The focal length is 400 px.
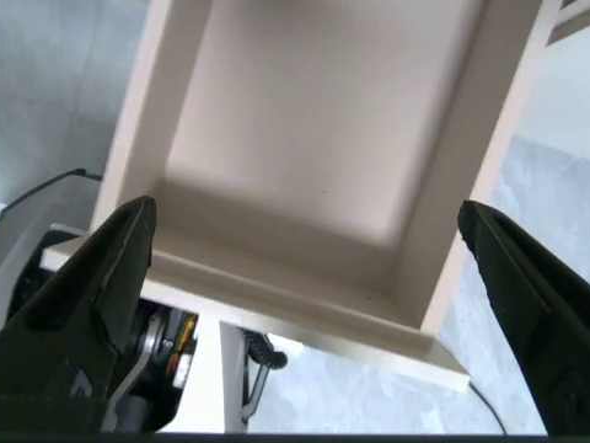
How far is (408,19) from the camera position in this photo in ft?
1.54

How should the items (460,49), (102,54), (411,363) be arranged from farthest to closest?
1. (102,54)
2. (460,49)
3. (411,363)

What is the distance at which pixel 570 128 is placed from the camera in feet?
2.27

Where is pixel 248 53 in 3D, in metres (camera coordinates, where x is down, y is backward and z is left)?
(-0.200, -0.476, 0.055)

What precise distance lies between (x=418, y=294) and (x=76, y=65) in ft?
2.62

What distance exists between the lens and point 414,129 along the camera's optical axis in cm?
49.6

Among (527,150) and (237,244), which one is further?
(527,150)

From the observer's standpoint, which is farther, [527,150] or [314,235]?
[527,150]

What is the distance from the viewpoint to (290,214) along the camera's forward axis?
20.34 inches

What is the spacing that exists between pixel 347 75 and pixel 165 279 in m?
0.32

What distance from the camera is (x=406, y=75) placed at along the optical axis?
483 millimetres

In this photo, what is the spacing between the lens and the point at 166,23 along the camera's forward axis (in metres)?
0.35

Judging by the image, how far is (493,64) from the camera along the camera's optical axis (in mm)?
405

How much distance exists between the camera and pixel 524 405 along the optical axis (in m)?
0.95

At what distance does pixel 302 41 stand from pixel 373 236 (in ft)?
0.84

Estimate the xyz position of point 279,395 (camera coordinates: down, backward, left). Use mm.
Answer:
(415, -958, 37)

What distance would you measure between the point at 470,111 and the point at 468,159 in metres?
0.06

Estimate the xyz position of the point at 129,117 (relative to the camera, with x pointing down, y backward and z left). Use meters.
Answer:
(-0.094, -0.356, 0.149)

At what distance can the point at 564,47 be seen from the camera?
427mm

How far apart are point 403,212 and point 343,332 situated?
8.61 inches

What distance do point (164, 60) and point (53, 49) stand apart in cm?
59.7

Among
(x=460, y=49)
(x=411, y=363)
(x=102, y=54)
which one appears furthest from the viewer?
(x=102, y=54)

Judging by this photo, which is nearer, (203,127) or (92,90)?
(203,127)
